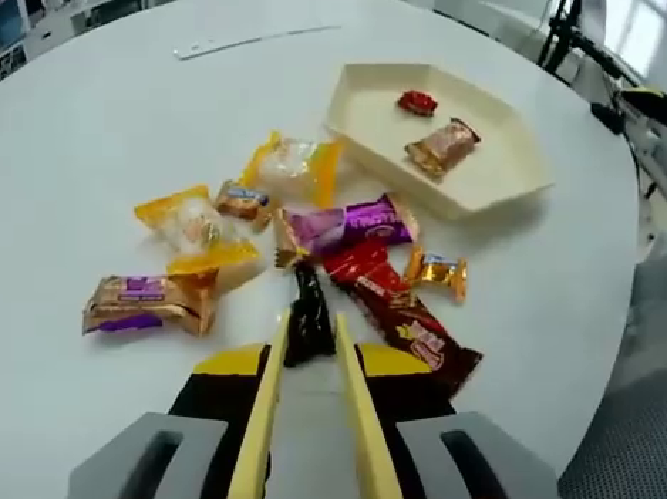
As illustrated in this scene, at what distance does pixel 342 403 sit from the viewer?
0.13m

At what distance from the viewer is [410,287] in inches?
6.53

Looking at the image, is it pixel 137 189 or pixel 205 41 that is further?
pixel 205 41

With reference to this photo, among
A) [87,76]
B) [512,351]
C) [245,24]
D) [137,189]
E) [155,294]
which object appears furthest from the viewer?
[245,24]

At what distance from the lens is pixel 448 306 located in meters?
0.17

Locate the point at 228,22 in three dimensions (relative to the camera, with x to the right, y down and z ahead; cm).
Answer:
(-19.2, -42.7, 42.2)

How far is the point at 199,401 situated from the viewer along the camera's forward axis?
0.07 m

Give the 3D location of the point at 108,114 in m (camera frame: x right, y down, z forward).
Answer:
(-0.249, -0.145, 0.239)

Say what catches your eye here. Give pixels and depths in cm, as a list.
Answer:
- snack wrappers [349, 225]: 16.8 cm

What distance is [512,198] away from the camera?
178mm

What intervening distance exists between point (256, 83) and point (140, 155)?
0.499ft

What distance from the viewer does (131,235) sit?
16.7 cm

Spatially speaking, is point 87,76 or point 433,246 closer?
point 433,246

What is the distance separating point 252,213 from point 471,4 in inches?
191.80

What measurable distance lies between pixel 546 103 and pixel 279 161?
489 mm

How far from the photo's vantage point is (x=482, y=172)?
23.3 cm

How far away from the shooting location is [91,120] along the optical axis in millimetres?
232

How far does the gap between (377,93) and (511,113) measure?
0.492ft
